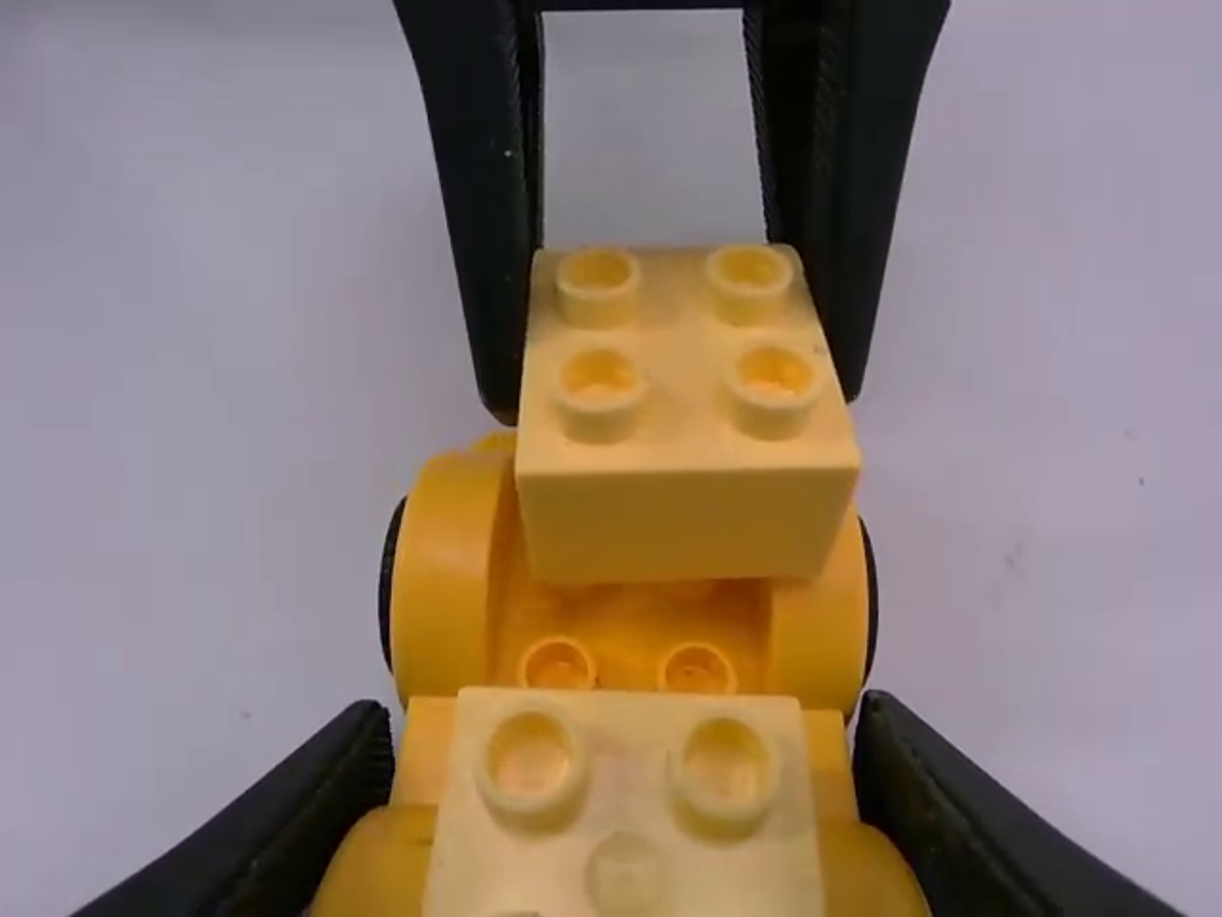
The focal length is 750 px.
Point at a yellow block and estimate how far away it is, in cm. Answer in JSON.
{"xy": [686, 522], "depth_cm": 7.2}
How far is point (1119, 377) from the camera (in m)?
0.159
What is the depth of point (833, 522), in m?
0.073
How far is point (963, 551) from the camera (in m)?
0.130
